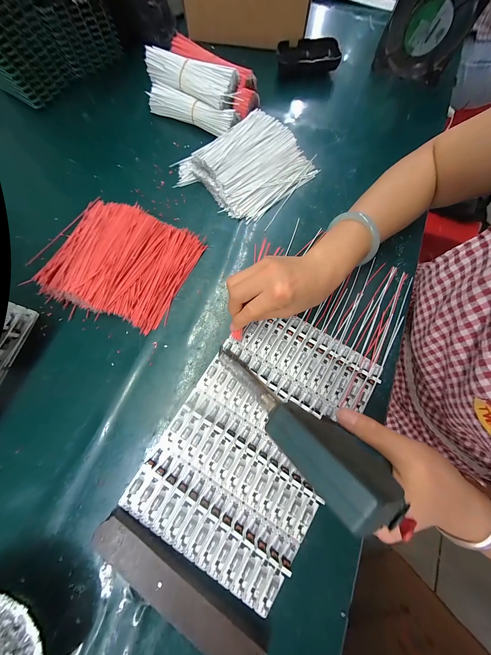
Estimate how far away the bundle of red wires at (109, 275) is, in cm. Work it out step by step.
Opposite edges: (68, 235), (173, 300)
True size ≈ 16.9 cm
Size in pixels = √((173 − 68)² + (300 − 235)²) = 123 px
Focal length ≈ 220 px
Distance = focal length × true size ÷ size in pixels = 220 × 16.9 ÷ 123 = 30.2 cm
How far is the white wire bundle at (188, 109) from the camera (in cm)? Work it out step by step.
Opposite edges: (147, 93), (235, 124)
True size ≈ 15.4 cm
Size in pixels = √((235 − 147)² + (124 − 93)²) = 93 px
Distance = focal length × true size ÷ size in pixels = 220 × 15.4 ÷ 93 = 36.4 cm
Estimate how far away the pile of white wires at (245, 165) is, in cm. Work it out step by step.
Opposite edges: (175, 186), (275, 118)
True size ≈ 18.8 cm
Size in pixels = √((275 − 175)² + (186 − 118)²) = 121 px
Distance = focal length × true size ÷ size in pixels = 220 × 18.8 ÷ 121 = 34.2 cm
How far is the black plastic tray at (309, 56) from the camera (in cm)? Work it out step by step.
Opposite edges: (277, 59), (341, 54)
True size ≈ 11.4 cm
Size in pixels = √((341 − 277)² + (59 − 54)²) = 64 px
Distance = focal length × true size ÷ size in pixels = 220 × 11.4 ÷ 64 = 39.2 cm
